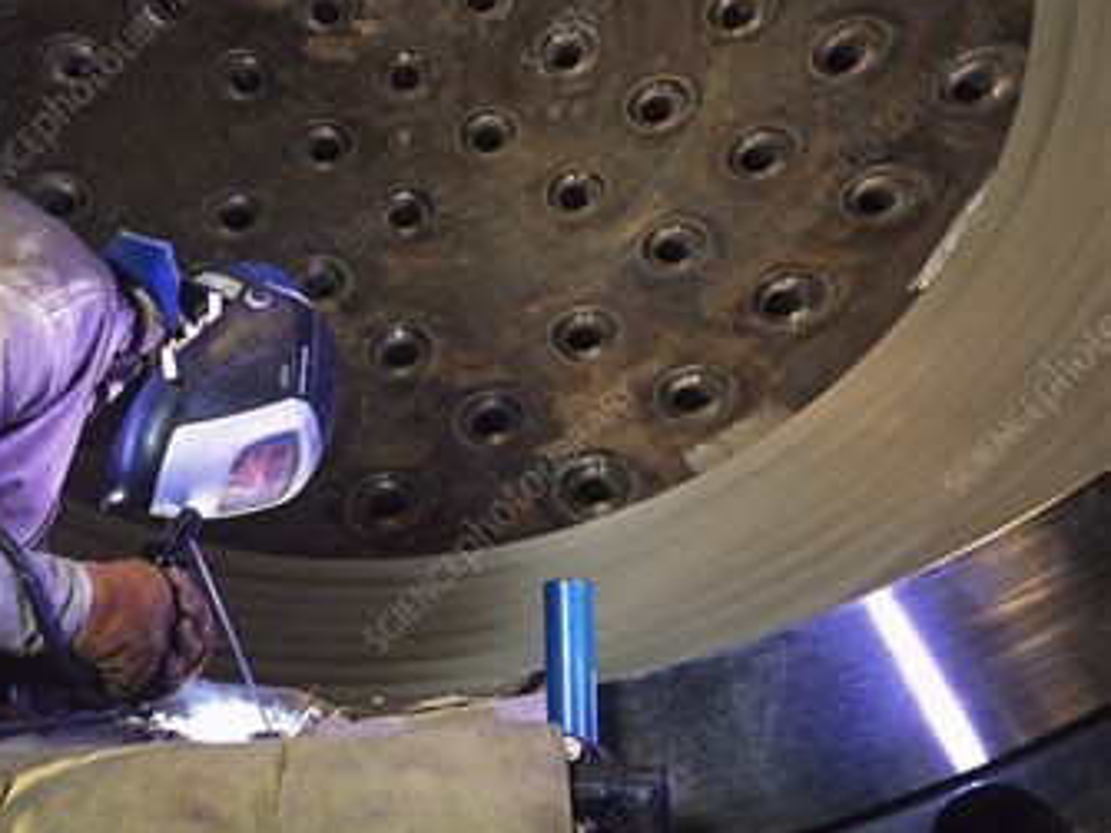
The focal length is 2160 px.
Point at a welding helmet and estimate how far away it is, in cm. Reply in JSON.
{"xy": [223, 389], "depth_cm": 266.9}
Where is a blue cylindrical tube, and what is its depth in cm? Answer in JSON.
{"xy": [572, 658], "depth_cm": 232.5}
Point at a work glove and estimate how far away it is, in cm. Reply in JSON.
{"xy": [144, 632], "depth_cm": 242.7}
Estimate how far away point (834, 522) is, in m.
3.215
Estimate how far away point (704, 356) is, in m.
3.572
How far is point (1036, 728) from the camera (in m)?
2.103
